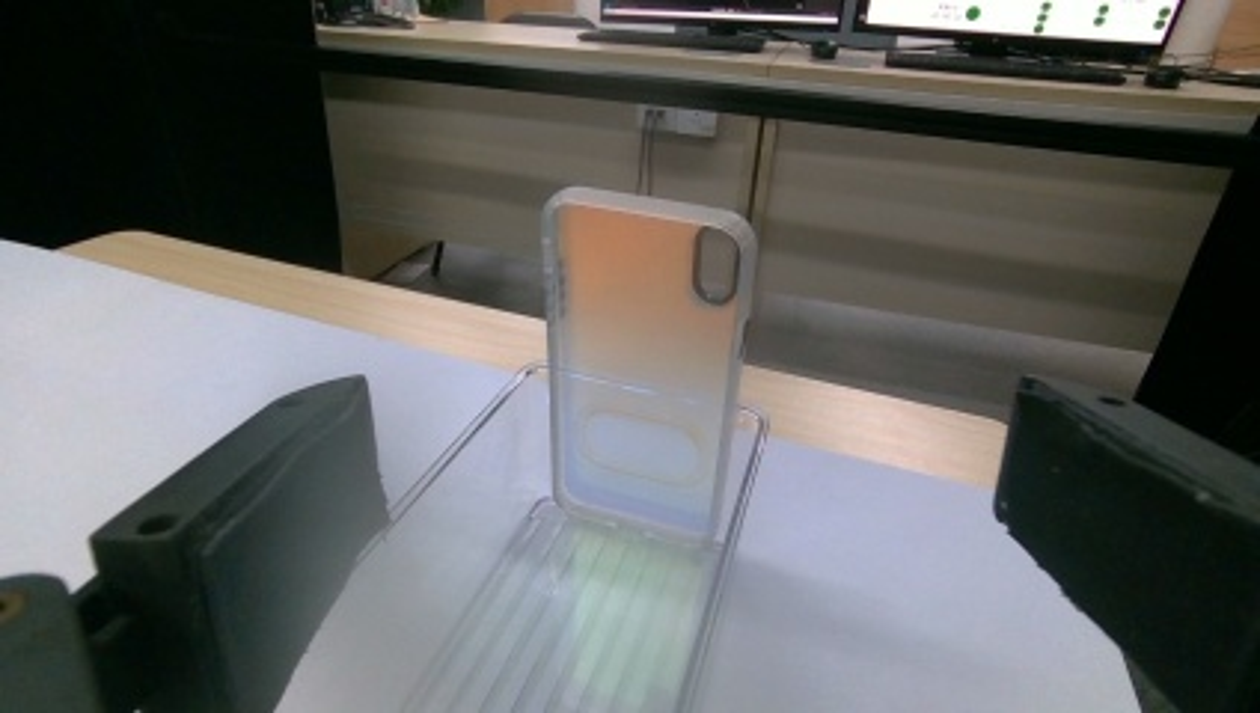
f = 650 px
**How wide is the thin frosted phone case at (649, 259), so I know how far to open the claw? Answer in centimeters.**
7 cm

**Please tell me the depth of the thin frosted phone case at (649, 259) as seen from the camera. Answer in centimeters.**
22 cm

